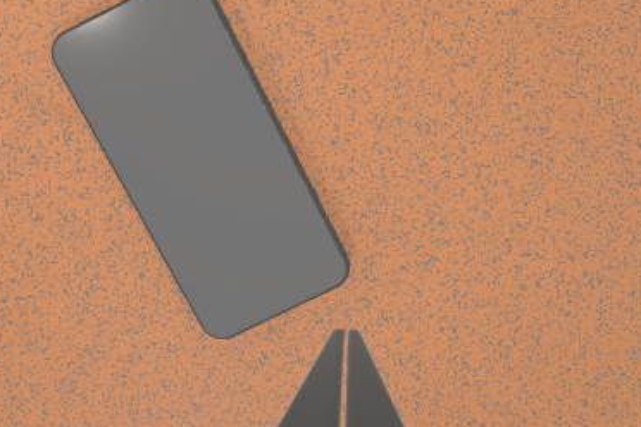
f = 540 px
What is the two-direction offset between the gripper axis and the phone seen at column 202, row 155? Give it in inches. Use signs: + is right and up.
(-2.6, +1.2)
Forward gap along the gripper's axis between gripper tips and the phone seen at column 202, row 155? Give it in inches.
4.0
